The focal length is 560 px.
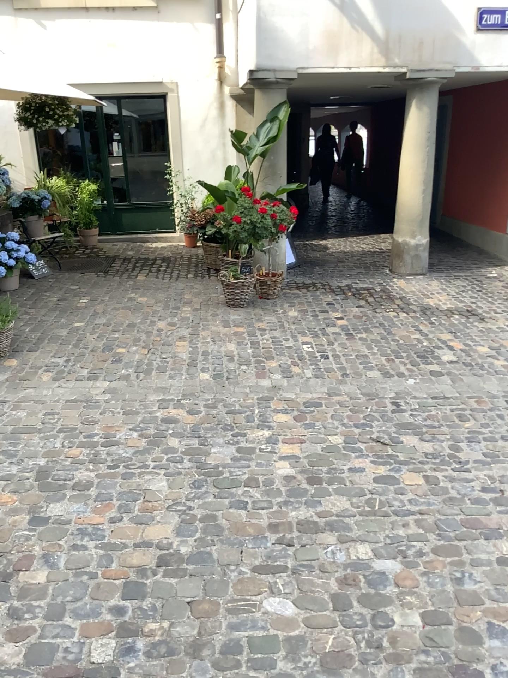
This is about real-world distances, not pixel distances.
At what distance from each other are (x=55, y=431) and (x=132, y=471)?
2.11 ft

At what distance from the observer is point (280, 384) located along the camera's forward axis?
384 centimetres

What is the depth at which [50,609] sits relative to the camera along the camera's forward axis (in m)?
1.94

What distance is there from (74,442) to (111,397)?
0.59m

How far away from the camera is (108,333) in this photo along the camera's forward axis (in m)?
4.78

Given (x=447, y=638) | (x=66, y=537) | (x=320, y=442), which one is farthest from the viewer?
(x=320, y=442)

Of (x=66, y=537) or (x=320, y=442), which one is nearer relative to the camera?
(x=66, y=537)

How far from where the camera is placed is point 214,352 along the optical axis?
4.40 meters

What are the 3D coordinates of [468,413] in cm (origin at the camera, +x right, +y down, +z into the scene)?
(132, 50, 344)

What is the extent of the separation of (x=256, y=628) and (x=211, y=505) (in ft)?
2.28

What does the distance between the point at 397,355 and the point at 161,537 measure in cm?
264

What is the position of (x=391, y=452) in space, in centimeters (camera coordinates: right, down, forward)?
(74, 64, 298)

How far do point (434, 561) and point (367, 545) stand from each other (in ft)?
0.84

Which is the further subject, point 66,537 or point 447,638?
point 66,537

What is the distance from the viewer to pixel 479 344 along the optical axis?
457 centimetres

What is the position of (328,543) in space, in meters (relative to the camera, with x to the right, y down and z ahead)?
(0.31, 0.86, 2.29)

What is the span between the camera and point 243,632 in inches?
73.5

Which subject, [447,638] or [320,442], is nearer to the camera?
[447,638]

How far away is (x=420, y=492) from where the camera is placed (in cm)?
264

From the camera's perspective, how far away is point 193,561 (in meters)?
2.18

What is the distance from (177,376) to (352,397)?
3.98 ft

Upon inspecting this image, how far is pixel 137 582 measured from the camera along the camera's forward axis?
2.07 m

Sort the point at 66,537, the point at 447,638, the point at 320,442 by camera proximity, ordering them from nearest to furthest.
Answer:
the point at 447,638 < the point at 66,537 < the point at 320,442
